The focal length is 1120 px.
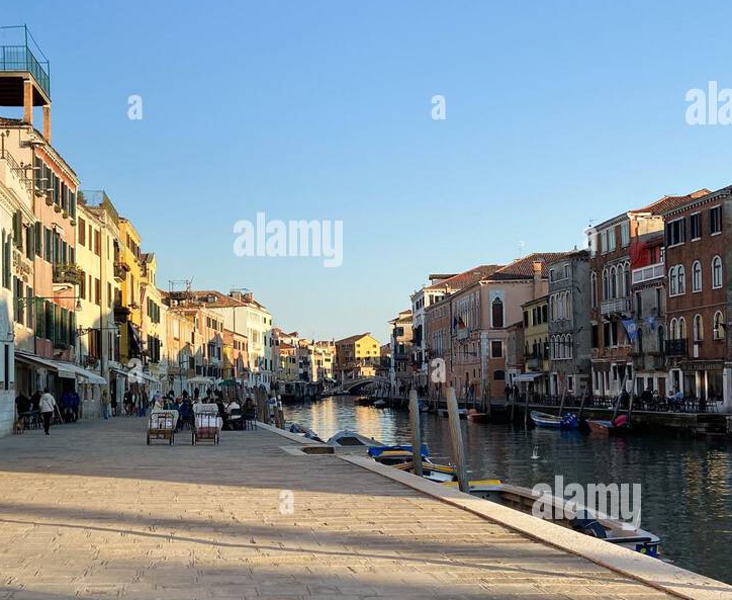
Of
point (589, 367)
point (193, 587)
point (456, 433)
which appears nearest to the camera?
point (193, 587)

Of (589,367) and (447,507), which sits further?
(589,367)

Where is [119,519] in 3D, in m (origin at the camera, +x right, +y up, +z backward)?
(-2.71, -2.42, -12.20)

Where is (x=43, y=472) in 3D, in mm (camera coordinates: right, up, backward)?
(-5500, -2938, -18820)

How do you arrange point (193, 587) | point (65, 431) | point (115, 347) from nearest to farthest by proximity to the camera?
point (193, 587)
point (65, 431)
point (115, 347)

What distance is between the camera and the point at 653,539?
14455 millimetres

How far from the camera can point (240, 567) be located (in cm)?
902

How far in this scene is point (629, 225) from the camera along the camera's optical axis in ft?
215

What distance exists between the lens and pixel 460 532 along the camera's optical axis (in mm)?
11235

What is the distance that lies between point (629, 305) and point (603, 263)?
17.4ft

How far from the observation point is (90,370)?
48127 millimetres

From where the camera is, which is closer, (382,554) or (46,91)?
(382,554)

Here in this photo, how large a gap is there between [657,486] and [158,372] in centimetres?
4849

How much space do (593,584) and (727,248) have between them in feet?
155

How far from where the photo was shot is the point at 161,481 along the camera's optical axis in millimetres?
17226

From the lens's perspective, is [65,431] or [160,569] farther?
[65,431]

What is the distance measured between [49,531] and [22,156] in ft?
88.4

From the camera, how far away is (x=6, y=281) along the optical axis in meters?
31.6

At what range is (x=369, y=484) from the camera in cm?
1704

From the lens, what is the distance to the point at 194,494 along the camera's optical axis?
596 inches

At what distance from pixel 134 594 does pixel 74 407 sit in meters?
35.5

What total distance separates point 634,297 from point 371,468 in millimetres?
46513

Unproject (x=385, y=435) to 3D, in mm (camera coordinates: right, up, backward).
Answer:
(1122, -7992, -66394)
